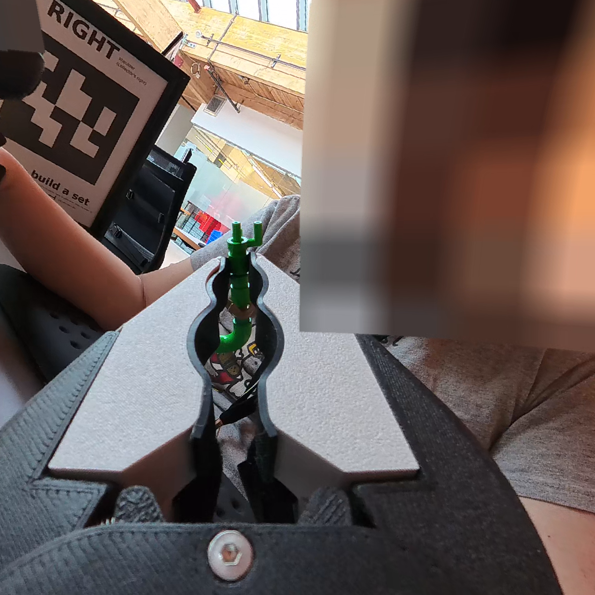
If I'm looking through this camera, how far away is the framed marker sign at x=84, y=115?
51.2 centimetres, roughly.
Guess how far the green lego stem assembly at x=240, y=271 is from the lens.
The depth is 14.1 centimetres.
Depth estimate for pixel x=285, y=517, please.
About 29.7 centimetres.
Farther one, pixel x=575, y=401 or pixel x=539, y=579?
I think pixel x=575, y=401.
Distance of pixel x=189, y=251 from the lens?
It's roughly 443.4 centimetres from the lens.
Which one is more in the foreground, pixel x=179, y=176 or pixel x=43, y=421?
Pixel x=43, y=421.
